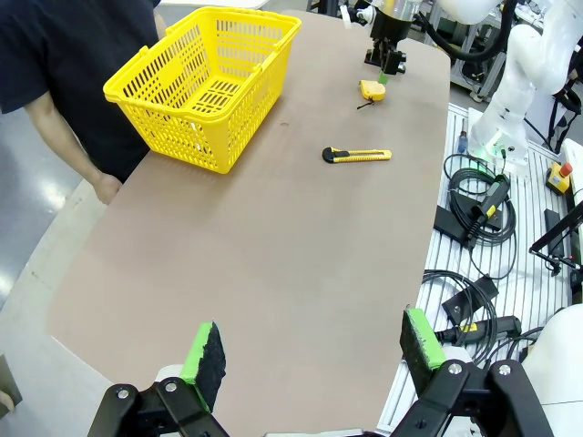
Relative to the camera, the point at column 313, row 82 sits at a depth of 78 centimetres.
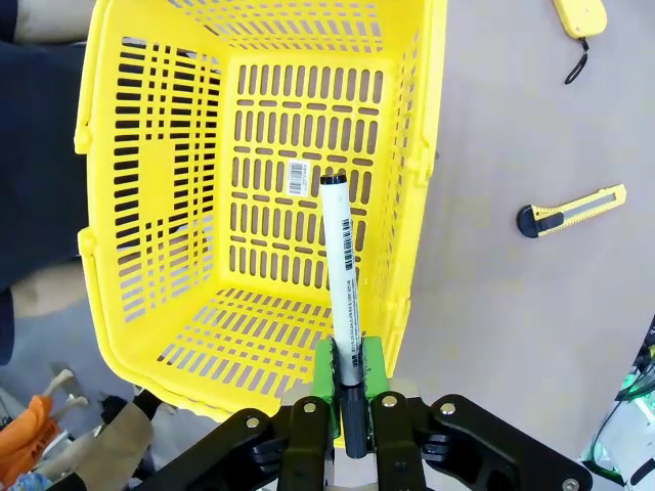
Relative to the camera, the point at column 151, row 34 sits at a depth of 25 centimetres.
